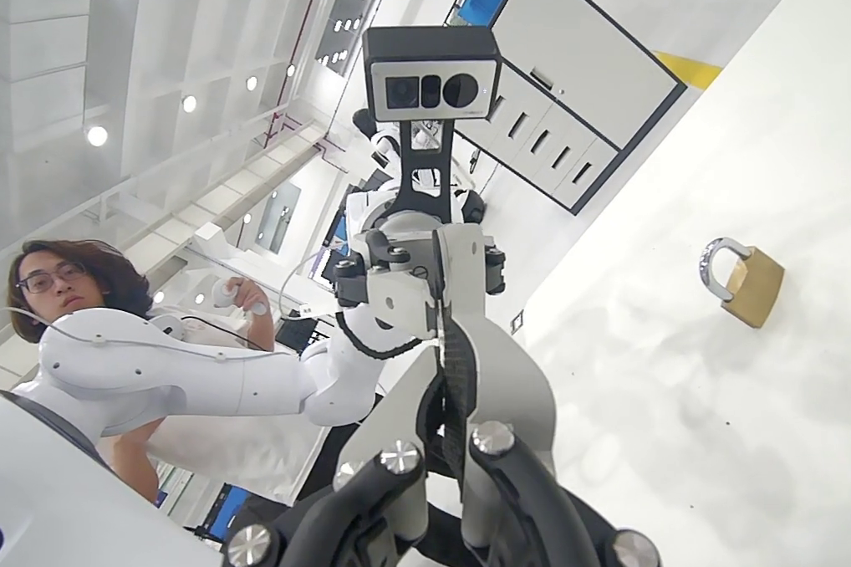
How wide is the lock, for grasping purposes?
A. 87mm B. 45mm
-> B. 45mm
